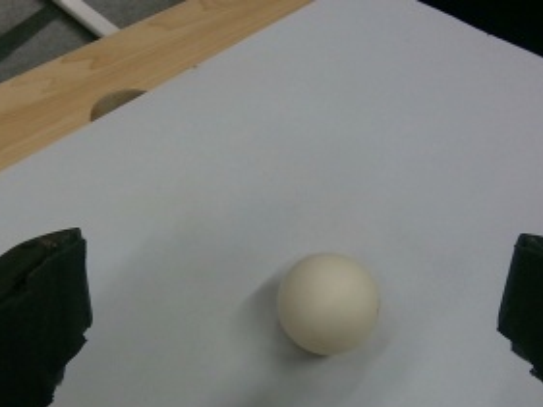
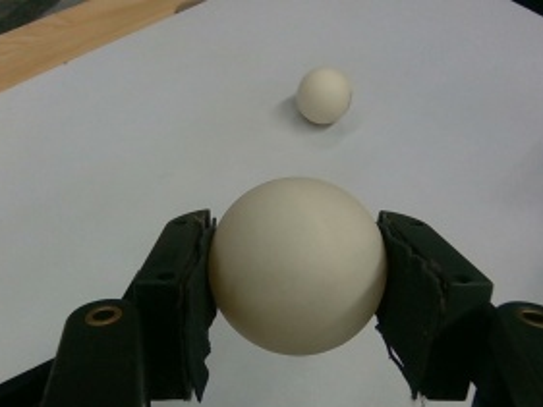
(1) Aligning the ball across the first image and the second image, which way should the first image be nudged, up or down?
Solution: Up.
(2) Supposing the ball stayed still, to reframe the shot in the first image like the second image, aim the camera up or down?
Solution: Down.
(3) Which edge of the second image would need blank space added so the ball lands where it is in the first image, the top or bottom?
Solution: Top.
